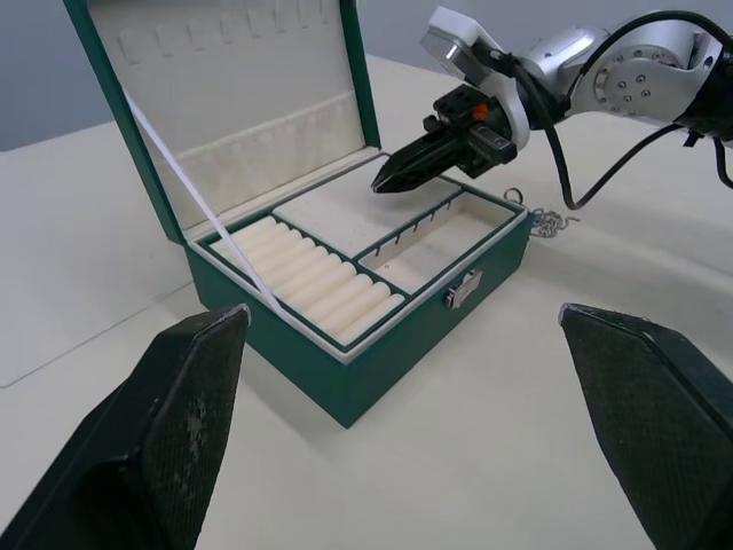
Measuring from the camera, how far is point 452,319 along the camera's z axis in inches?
13.06

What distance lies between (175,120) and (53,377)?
0.196 m

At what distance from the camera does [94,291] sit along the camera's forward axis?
37.3cm

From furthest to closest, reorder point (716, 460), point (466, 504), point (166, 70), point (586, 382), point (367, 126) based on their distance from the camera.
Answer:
point (367, 126), point (166, 70), point (466, 504), point (586, 382), point (716, 460)

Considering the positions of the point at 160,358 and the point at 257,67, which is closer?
the point at 160,358

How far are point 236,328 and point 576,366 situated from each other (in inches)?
2.87

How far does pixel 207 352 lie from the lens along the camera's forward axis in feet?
0.251

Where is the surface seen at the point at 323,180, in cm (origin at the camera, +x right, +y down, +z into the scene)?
(-3.9, -8.2, 40.2)

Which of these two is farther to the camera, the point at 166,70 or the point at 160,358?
the point at 166,70

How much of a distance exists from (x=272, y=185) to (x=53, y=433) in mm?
234

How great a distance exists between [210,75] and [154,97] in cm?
4.7

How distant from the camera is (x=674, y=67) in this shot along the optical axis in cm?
28.7

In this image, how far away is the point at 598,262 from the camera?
1.333 feet

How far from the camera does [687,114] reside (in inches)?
11.72

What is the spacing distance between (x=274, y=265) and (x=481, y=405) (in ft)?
0.550

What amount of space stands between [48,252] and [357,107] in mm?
321

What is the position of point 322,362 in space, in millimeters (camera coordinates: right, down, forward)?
(-26, 51, 259)

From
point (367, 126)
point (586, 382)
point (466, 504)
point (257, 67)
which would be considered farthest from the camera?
point (367, 126)

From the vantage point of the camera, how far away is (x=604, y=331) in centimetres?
7.8

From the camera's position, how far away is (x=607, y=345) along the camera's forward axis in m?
0.079

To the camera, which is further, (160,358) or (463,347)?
(463,347)

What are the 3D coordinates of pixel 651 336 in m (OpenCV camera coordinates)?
(0.044, 0.010, 0.070)

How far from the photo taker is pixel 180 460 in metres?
0.065
